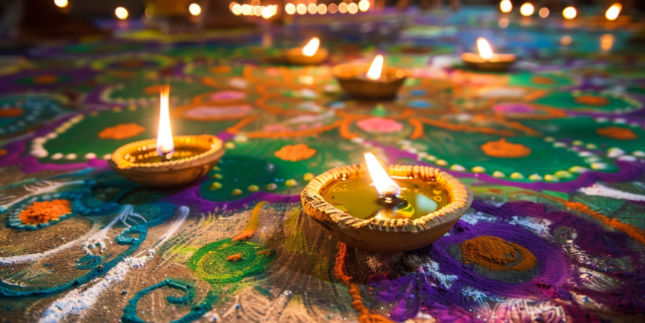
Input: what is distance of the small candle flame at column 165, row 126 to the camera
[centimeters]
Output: Maybe 32.4 centimeters.
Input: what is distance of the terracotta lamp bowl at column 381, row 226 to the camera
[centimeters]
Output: Maybe 22.4 centimeters.
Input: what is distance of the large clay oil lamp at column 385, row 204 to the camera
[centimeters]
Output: Maybe 25.7 centimeters.
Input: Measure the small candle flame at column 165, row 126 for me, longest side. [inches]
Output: About 1.7 inches, I think.
